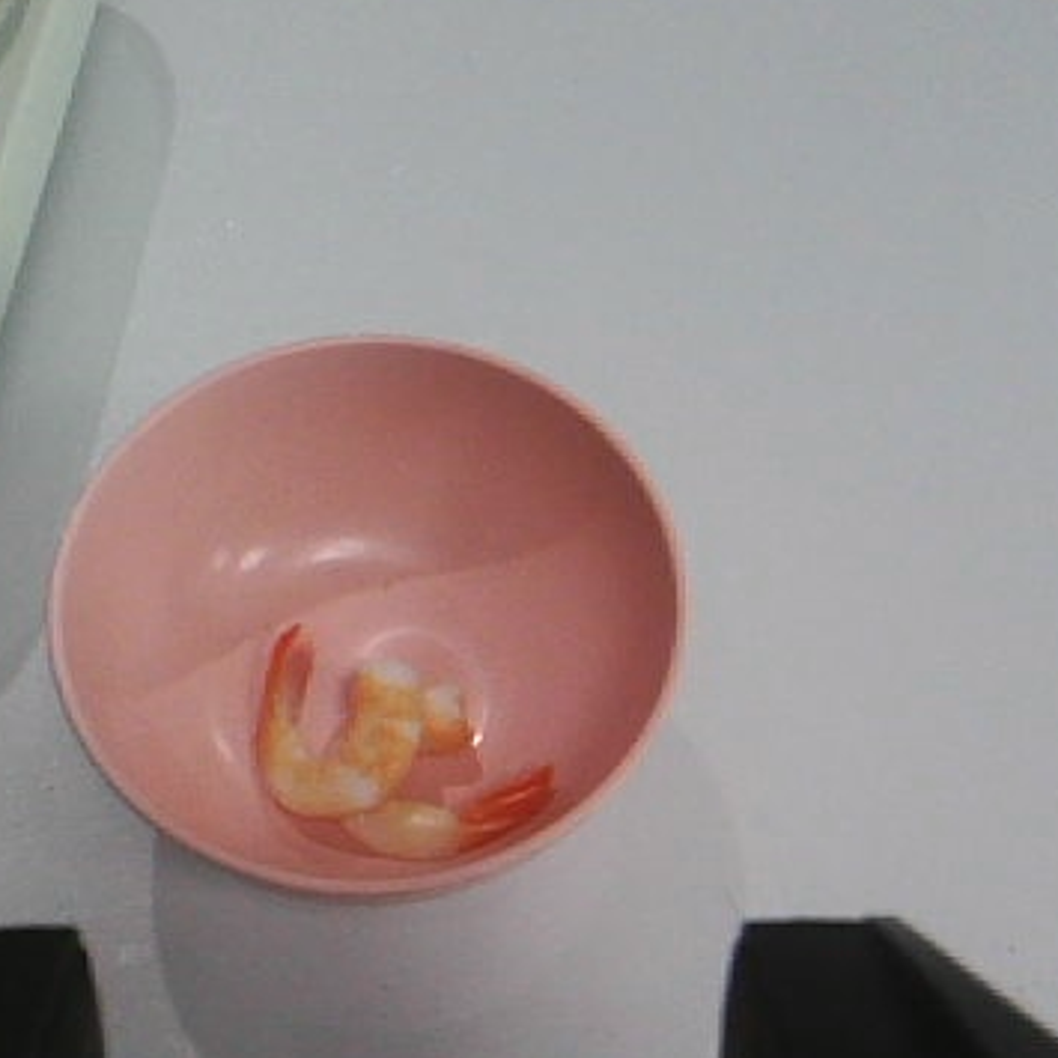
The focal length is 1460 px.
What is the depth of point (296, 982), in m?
0.330
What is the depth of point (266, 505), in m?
0.351
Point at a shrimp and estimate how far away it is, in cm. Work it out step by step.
Location: (403, 827)
Endpoints: (360, 841), (550, 800)
Size in the image = sqrt((550 - 360)^2 + (841 - 800)^2) = 194 px
True size ≈ 4.3 cm
Depth = focal length * true size / size in the image = 1460 * 4.3 / 194 = 32.4 cm
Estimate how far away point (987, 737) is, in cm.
35.3
